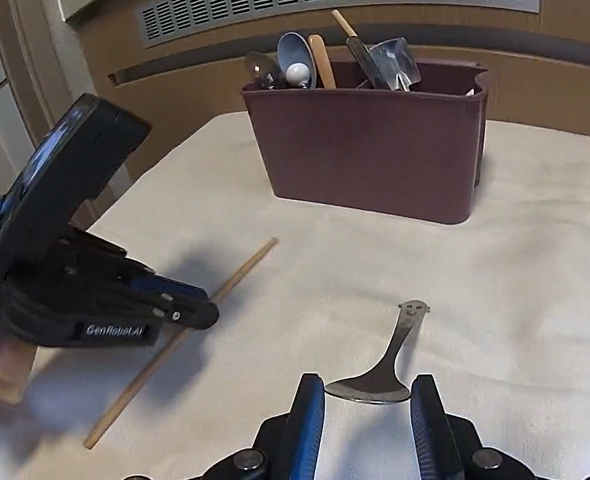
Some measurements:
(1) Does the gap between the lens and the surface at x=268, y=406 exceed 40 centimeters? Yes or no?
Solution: No
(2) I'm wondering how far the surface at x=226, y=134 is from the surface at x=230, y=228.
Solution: About 22.3 centimeters
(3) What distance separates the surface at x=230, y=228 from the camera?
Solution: About 33.4 centimeters
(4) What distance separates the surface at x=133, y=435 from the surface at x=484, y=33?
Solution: About 48.3 centimeters
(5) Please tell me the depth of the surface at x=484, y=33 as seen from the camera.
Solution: About 34.8 centimeters
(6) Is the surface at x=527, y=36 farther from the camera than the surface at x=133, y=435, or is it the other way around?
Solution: The surface at x=527, y=36
